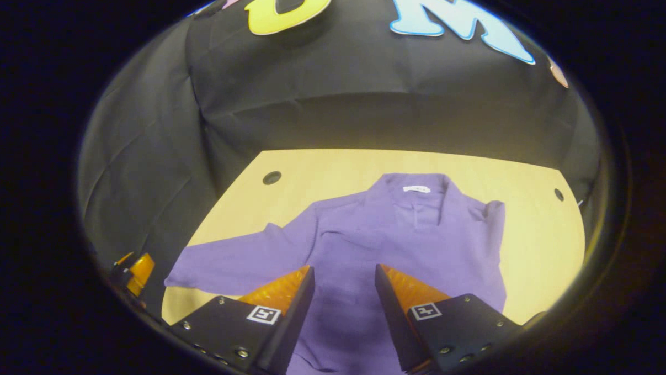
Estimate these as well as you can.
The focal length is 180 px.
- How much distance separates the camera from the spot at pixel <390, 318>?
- Roughly 7.8 centimeters.
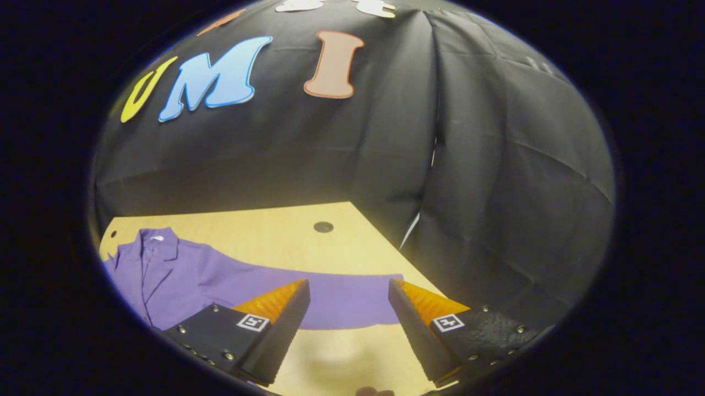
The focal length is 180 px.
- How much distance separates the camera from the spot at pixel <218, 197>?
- Roughly 44.2 centimeters.
